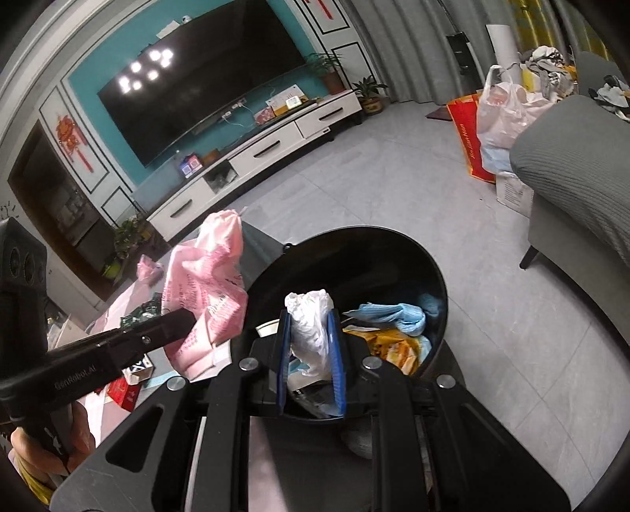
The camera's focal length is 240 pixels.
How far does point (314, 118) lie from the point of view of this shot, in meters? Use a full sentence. Point (314, 118) is at a depth of 1.74 meters.
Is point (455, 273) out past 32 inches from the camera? no
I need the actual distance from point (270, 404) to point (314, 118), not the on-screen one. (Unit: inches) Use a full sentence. Taking depth into account, point (270, 404) and point (314, 118) are 80 inches apart.
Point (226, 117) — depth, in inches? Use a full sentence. The range from the camera to point (226, 117) is 68 inches.
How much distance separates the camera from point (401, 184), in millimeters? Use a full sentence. Looking through the camera, point (401, 184) is about 1046 millimeters away.
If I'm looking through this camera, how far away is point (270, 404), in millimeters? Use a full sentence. In this image, the depth of point (270, 404) is roughly 65 millimeters.
